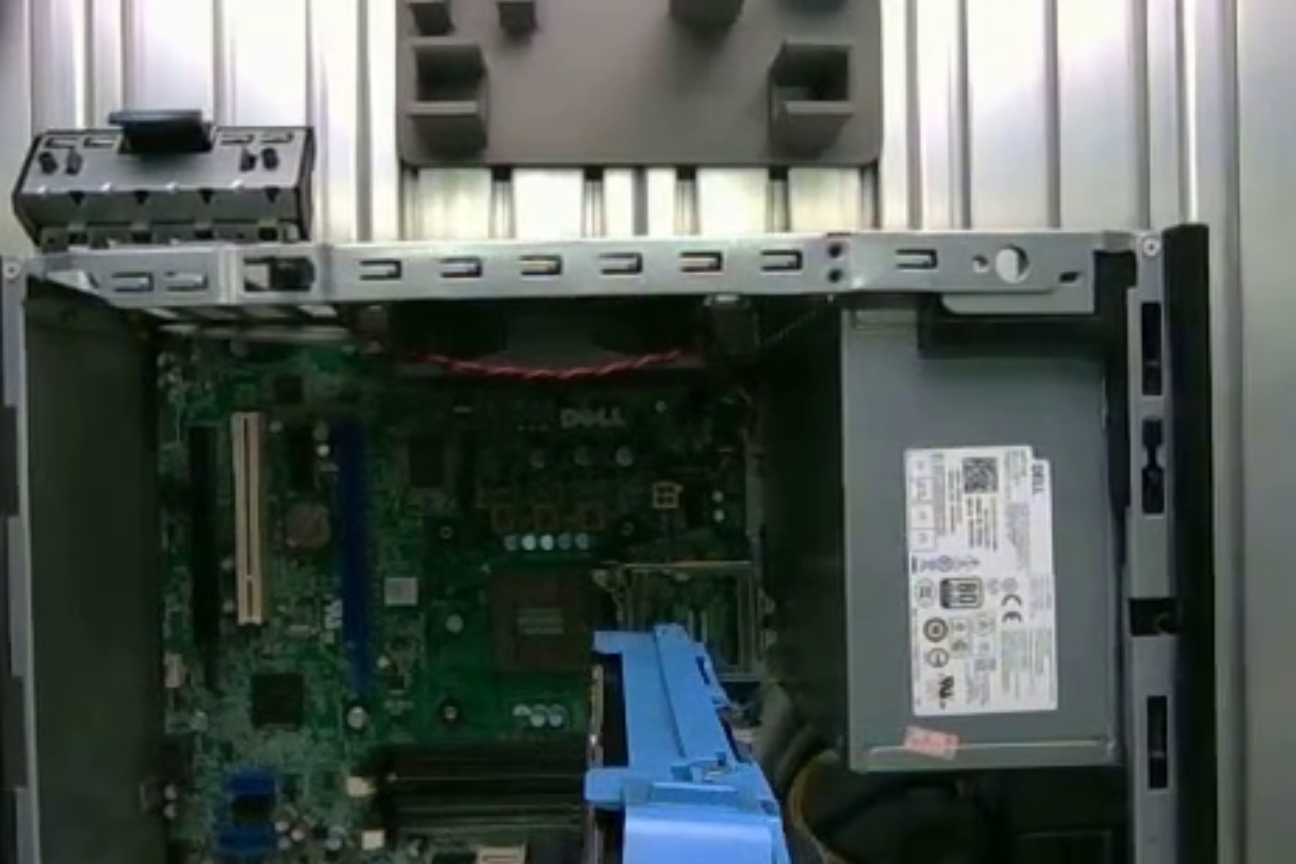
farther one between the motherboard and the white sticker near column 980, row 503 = motherboard
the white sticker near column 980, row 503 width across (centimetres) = 4.2
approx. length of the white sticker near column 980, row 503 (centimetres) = 7.7
